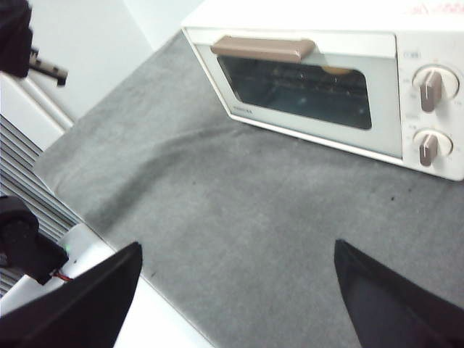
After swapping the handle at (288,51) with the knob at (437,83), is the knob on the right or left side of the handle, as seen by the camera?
left
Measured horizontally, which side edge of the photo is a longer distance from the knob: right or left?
left
